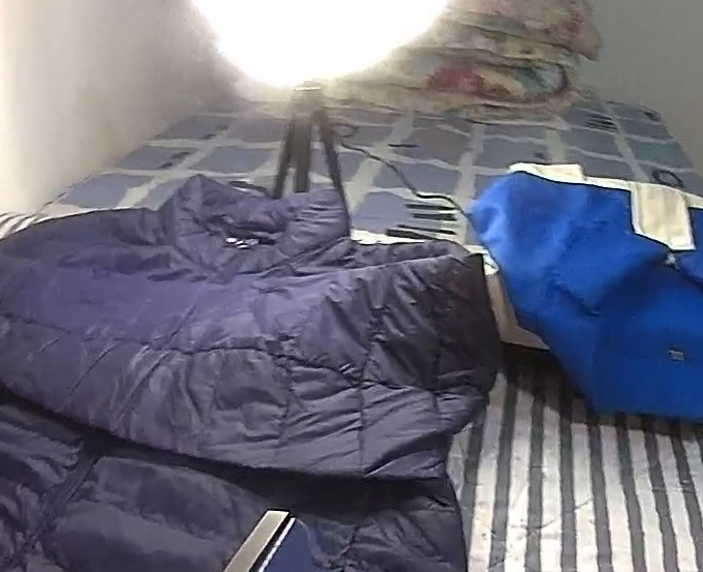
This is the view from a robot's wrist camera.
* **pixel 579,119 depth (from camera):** 50 inches
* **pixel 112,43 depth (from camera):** 39 inches
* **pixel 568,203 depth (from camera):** 21 inches
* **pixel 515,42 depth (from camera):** 44 inches
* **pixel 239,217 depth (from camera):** 27 inches
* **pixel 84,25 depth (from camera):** 36 inches
